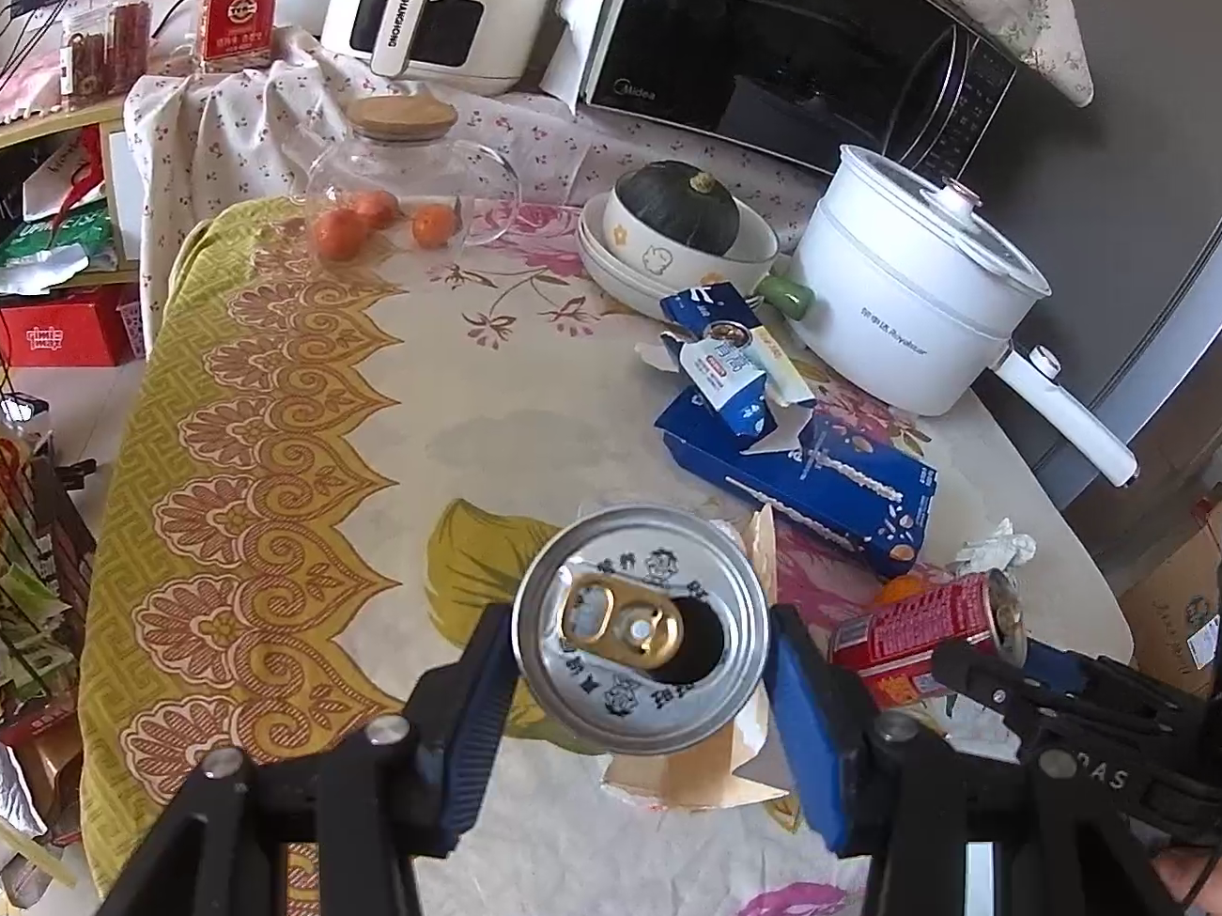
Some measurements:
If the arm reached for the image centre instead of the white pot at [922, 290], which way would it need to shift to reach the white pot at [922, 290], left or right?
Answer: right
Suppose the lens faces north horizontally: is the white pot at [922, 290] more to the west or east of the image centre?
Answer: east
